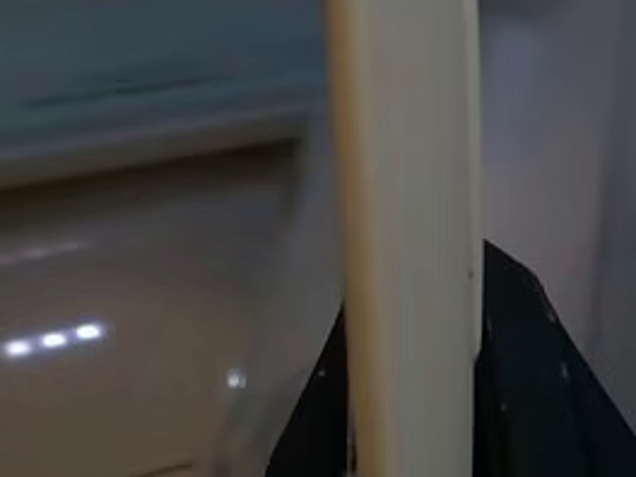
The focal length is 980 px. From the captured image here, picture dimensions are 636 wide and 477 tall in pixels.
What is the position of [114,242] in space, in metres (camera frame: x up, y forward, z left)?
(-0.001, 0.868, 0.178)

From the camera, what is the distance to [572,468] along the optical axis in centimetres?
7.5

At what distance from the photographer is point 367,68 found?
2.47 inches

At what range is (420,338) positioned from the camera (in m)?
0.065

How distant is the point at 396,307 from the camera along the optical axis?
0.206 ft

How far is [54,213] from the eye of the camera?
2.841 ft

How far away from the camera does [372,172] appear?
0.203 ft

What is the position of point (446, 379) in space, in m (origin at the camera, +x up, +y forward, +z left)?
(-0.009, 0.067, -0.009)

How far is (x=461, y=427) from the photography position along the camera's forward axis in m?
0.070

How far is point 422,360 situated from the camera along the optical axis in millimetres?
65

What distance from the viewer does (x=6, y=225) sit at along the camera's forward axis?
0.858 metres
